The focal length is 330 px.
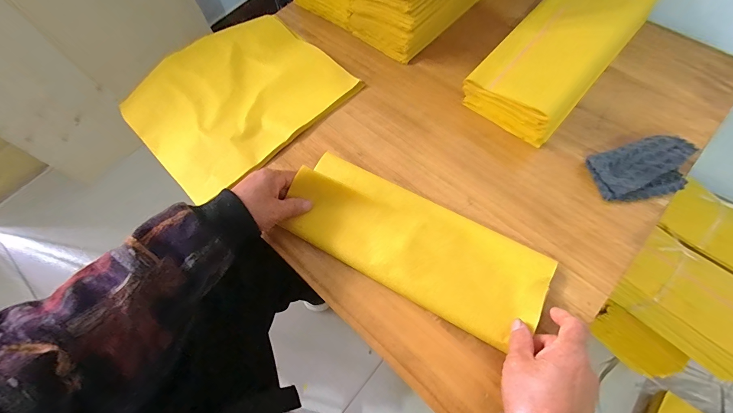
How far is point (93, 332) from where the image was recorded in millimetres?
274

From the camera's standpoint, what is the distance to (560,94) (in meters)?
0.402

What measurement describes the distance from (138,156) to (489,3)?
1.022 meters

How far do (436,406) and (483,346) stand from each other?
3.08 inches

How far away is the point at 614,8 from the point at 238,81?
1.815 feet

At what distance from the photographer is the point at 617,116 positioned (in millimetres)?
473

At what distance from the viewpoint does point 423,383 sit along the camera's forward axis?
0.345m

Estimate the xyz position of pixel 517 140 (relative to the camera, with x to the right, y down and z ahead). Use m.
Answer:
(0.212, -0.093, 0.462)

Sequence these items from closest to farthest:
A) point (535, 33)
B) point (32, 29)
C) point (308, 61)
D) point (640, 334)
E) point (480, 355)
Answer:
point (480, 355) < point (535, 33) < point (308, 61) < point (640, 334) < point (32, 29)

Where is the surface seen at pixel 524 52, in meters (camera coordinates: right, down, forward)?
(0.212, -0.207, 0.443)

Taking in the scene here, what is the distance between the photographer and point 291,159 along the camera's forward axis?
0.471 meters

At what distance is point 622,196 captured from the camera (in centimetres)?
40.2

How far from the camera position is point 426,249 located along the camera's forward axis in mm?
388

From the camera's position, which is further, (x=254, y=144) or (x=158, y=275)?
(x=254, y=144)

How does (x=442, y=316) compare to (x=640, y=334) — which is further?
(x=640, y=334)

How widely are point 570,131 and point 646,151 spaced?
0.088 meters

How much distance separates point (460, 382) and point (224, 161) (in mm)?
404

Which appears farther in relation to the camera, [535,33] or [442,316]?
[535,33]

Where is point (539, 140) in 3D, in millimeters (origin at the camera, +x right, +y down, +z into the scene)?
(230, -87, 438)

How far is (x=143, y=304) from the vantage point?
29.7 centimetres

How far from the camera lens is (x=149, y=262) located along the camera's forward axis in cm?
30.1

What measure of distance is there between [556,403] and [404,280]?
0.560ft

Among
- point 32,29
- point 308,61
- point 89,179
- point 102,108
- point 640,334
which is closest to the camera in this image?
point 308,61
